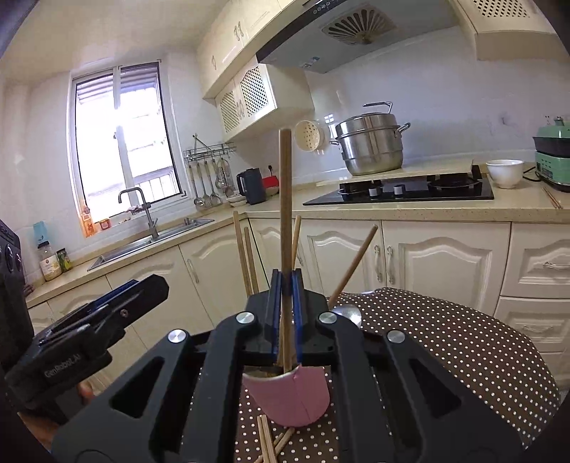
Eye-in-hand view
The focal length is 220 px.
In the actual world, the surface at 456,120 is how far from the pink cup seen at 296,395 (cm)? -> ~120.6 cm
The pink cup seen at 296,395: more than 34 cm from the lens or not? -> No
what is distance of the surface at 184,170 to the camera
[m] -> ~1.634 m
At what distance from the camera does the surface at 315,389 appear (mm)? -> ~161 mm
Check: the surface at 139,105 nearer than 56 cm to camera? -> No
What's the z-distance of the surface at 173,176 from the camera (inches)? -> ~64.1 in
